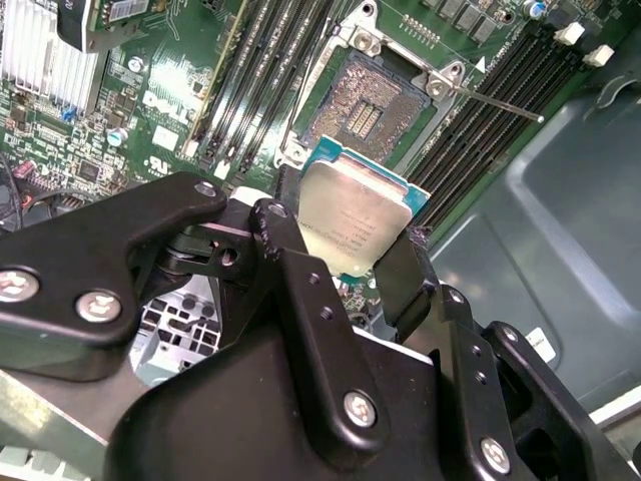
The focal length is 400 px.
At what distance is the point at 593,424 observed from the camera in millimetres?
91

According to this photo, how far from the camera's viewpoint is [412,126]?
0.226 m

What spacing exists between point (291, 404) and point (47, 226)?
0.052m

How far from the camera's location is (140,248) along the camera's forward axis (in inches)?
3.12

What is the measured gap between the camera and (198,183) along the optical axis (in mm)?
103

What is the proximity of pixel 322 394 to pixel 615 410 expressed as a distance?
0.395ft

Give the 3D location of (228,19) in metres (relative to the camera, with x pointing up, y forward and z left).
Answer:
(0.110, 0.197, 0.045)

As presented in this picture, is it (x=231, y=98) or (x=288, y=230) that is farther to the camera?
(x=231, y=98)

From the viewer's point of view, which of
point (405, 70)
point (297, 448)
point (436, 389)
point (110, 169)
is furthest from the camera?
point (110, 169)

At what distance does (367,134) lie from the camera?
0.743 feet

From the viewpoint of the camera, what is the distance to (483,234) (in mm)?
236

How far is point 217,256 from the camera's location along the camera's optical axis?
4.02 inches

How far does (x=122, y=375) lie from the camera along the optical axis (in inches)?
2.47

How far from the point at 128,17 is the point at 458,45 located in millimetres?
154

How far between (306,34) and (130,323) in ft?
0.596

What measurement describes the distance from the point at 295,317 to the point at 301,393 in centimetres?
1.4

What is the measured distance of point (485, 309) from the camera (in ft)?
0.684

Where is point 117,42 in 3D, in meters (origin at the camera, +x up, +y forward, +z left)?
(0.084, 0.169, 0.087)

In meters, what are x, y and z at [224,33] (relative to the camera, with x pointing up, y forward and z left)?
(0.105, 0.201, 0.048)

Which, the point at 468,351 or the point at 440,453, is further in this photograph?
the point at 468,351

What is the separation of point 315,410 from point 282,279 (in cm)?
3.0

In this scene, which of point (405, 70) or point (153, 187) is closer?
point (153, 187)

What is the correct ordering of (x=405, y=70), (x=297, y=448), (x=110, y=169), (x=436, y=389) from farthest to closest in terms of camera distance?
(x=110, y=169), (x=405, y=70), (x=436, y=389), (x=297, y=448)
